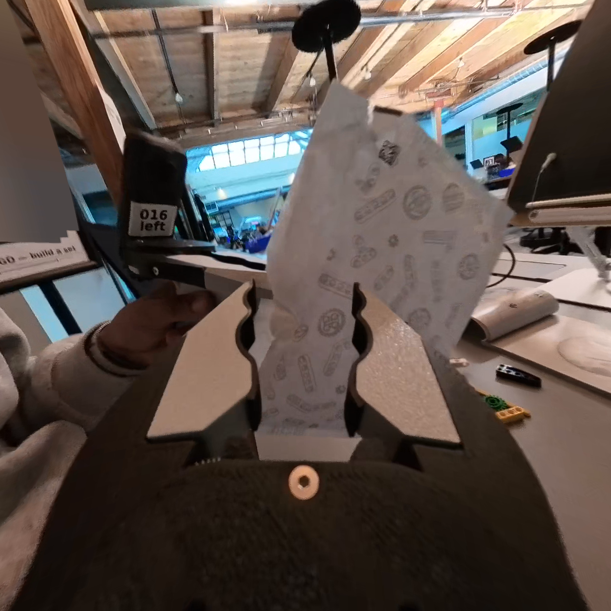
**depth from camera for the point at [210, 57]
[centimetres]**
Approximately 363.4 centimetres.

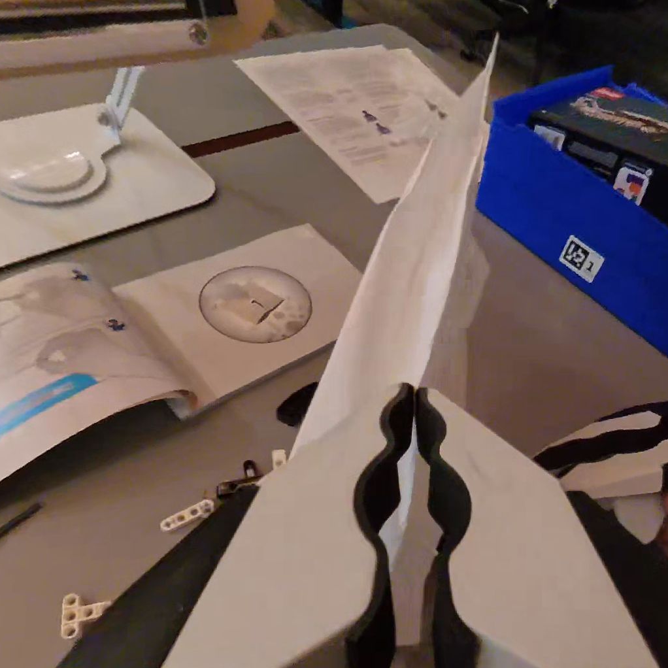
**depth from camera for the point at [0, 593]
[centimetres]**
Approximately 28.9 centimetres.

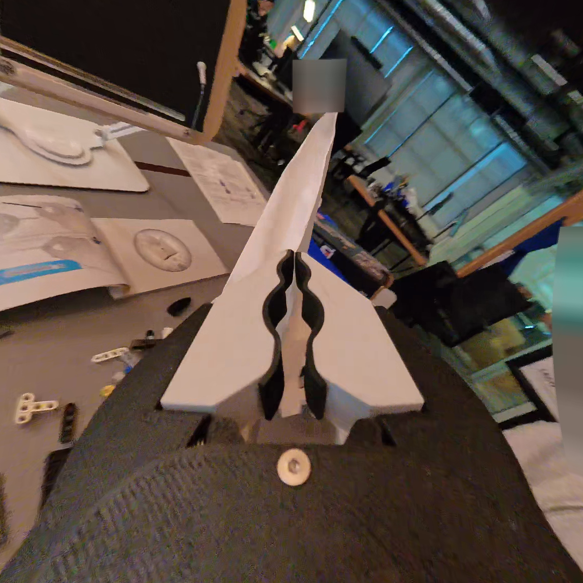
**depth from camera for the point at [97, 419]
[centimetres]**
Approximately 6.4 centimetres.

